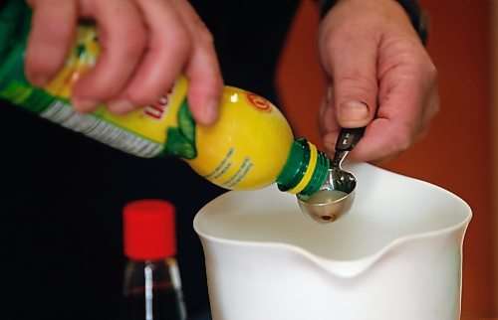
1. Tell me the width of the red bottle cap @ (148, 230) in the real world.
~0.029 m
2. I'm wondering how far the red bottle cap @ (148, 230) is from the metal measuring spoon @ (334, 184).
~0.150 m
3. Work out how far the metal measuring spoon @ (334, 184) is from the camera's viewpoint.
~0.772 m
